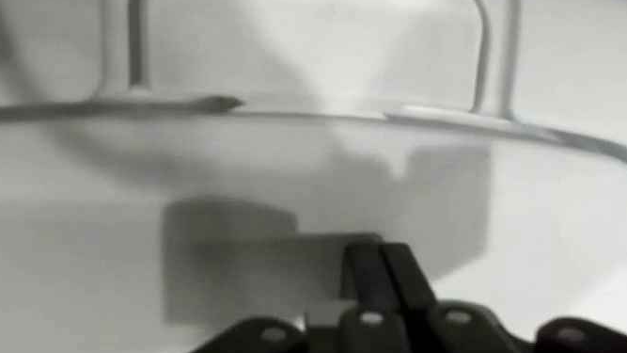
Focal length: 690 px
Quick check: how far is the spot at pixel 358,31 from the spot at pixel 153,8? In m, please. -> Around 0.049 m, point to point.
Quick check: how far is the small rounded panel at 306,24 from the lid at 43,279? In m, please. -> Around 0.086 m, point to point.
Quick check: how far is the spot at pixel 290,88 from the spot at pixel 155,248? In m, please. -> Around 0.051 m, point to point.
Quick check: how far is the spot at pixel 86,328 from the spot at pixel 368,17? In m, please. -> Around 0.101 m, point to point.
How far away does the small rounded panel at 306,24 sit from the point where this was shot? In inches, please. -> Somewhere near 6.5 in.
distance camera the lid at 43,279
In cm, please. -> It's roughly 15.5 cm from the lens.
